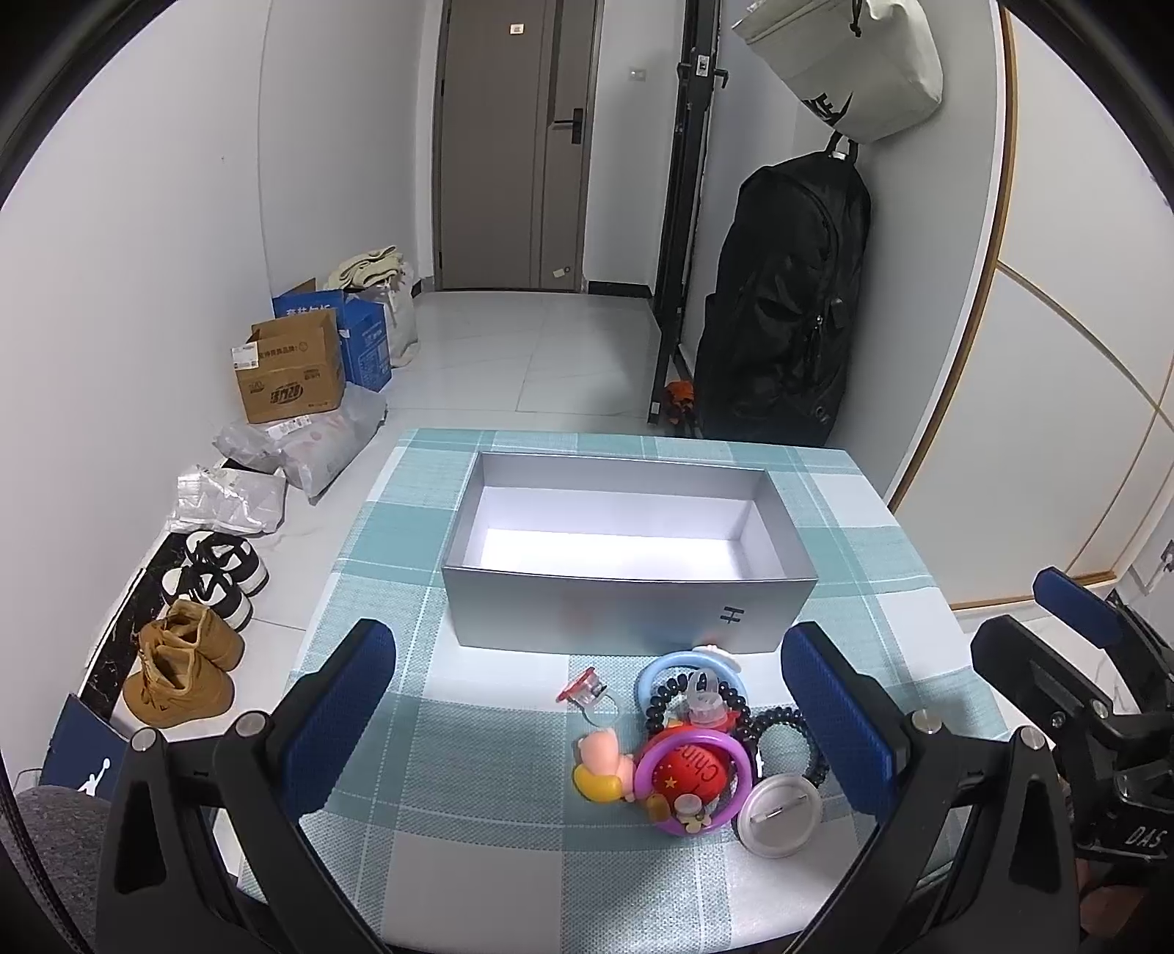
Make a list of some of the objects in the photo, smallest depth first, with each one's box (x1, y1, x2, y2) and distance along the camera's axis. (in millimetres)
purple ring: [633, 728, 754, 836], 161 mm
pink and yellow figurine: [572, 728, 635, 803], 164 mm
red round ornament: [652, 744, 729, 805], 172 mm
black bead bracelet: [732, 707, 829, 787], 173 mm
black bead bracelet: [646, 674, 752, 738], 197 mm
light blue ring: [635, 650, 746, 716], 221 mm
gray rectangular box: [442, 453, 817, 655], 289 mm
black backpack: [694, 133, 871, 446], 502 mm
white bag: [167, 465, 286, 535], 757 mm
brown cardboard box: [233, 309, 345, 423], 878 mm
white bag: [214, 382, 387, 500], 888 mm
white bag: [359, 262, 419, 368], 1331 mm

